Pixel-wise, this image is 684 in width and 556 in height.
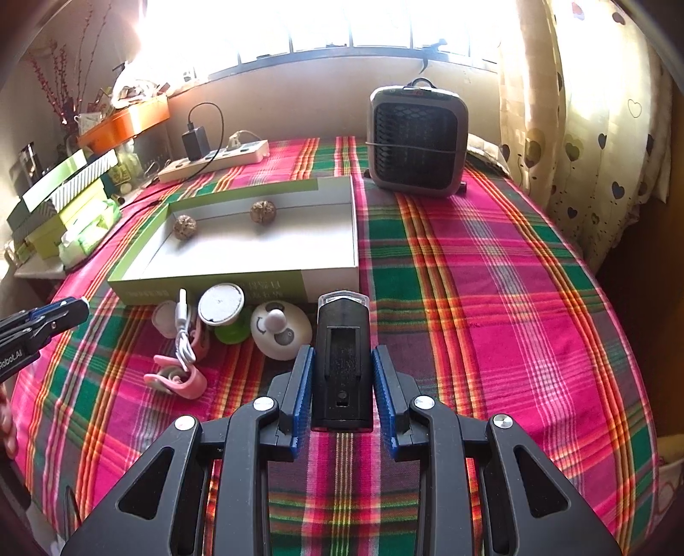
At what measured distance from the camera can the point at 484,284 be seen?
7.78 inches

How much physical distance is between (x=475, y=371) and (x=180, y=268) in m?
0.280

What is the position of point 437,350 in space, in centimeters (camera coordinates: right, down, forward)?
(6.5, 4.2, 16.3)

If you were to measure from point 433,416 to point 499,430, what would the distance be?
22 millimetres

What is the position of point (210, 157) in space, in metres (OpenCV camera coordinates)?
(-0.256, -0.257, 0.430)

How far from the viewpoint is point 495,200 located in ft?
0.978

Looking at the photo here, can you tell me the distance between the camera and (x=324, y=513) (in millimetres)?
99

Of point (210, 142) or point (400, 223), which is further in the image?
point (210, 142)

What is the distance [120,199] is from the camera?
428 millimetres

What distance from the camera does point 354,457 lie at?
0.121 m

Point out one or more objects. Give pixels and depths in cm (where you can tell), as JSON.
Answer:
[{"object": "small black-and-grey heater", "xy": [417, 143], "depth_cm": 25.0}, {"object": "white USB cable", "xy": [184, 329]}]

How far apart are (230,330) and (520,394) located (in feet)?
0.669

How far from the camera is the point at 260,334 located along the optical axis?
15.7 cm

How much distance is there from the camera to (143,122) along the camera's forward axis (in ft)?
1.326

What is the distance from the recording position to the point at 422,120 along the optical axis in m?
0.230

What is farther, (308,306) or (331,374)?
(308,306)

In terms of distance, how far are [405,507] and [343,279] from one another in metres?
0.147

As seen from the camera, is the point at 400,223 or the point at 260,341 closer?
the point at 260,341
